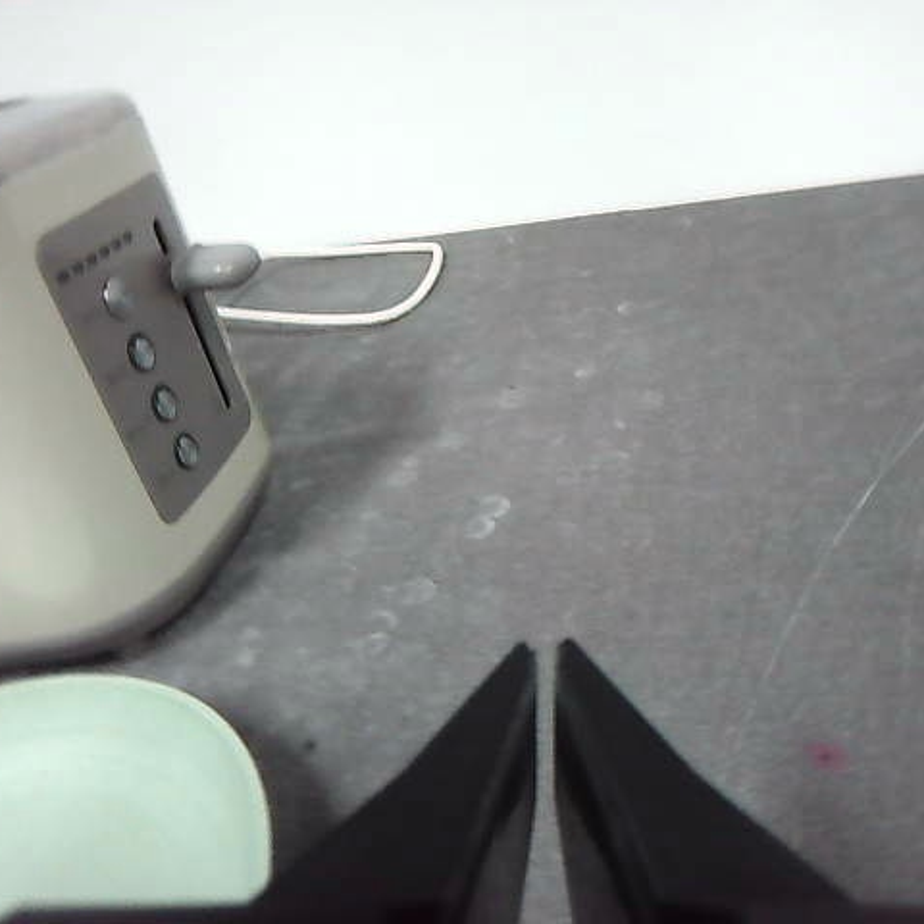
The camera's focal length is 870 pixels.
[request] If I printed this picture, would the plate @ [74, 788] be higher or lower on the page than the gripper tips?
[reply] lower
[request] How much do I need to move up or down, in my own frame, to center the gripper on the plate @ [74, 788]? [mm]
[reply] down by 128 mm
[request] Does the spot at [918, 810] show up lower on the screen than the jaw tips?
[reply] yes
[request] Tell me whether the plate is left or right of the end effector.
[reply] left
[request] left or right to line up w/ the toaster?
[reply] left
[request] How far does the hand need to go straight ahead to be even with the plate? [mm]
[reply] 120 mm
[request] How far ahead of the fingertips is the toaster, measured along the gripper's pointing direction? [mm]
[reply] 173 mm
